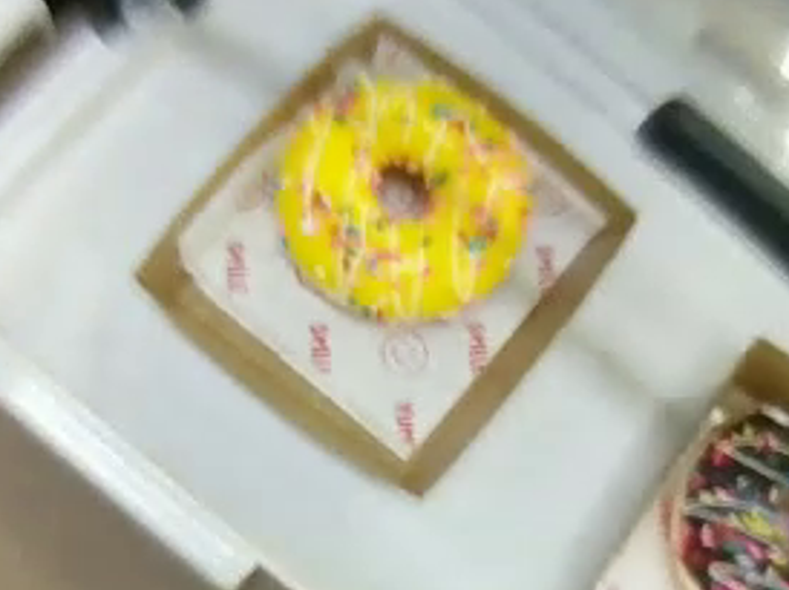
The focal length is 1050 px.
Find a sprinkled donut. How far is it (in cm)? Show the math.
Position in the image: (401, 197)
Endpoints: (277, 200), (528, 200)
Apparent size = 528 - 277 = 251 px
Actual size ≈ 9.2 cm
Depth = focal length · actual size / apparent size = 1050 · 9.2 / 251 = 38.5 cm
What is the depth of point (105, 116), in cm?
37.6
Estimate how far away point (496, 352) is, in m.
0.396
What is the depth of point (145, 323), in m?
0.375
